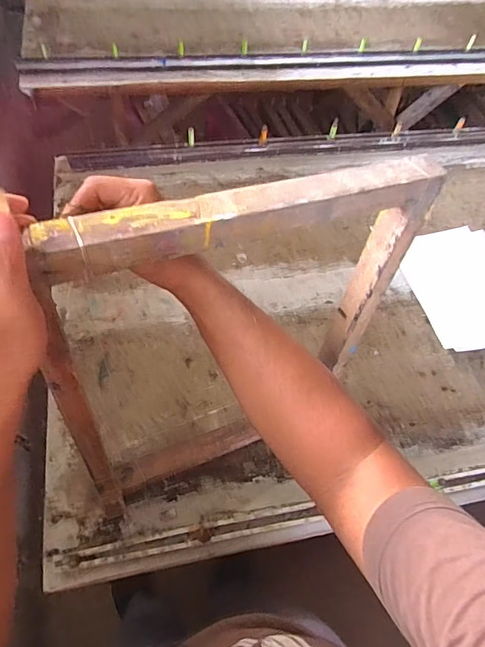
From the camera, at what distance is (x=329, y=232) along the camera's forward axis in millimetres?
1018

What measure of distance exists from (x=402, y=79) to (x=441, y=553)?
142.1cm

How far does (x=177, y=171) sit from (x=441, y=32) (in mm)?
1014

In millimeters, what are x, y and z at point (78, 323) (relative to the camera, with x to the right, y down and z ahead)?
(-319, -1, 855)

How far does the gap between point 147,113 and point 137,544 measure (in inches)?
63.99

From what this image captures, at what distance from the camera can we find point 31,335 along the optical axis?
0.934 ft

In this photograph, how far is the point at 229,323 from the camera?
407 mm

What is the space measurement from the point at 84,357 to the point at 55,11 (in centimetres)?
111.7

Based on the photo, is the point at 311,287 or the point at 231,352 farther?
the point at 311,287

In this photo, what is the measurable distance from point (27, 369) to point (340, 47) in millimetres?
1429

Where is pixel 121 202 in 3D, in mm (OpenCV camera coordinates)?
(-104, -104, 377)

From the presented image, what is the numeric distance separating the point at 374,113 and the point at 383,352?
1036mm

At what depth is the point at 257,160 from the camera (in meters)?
1.129

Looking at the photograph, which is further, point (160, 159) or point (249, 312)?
point (160, 159)

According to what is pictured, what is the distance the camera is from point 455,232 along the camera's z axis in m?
1.042

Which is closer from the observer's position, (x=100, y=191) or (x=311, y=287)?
(x=100, y=191)

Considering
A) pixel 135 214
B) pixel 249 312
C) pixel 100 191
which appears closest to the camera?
pixel 135 214

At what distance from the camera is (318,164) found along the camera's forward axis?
3.749 feet

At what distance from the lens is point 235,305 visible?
40.8cm

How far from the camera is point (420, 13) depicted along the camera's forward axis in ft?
4.740

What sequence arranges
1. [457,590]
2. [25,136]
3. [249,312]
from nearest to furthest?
1. [457,590]
2. [249,312]
3. [25,136]

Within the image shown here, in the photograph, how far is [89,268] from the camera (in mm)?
320

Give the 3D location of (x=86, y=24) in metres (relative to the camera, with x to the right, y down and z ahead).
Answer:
(-0.463, -0.886, 1.303)
